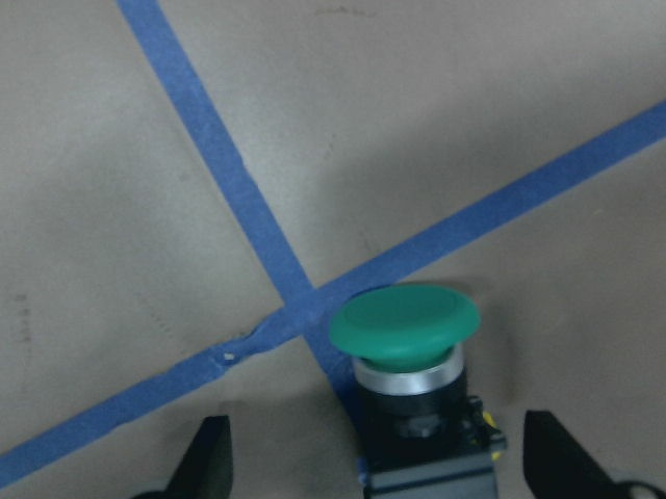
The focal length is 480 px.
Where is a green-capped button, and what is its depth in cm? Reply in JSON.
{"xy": [403, 327], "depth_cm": 12.3}
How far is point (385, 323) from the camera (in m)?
0.126
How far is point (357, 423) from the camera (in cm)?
15.2
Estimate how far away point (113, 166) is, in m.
0.139
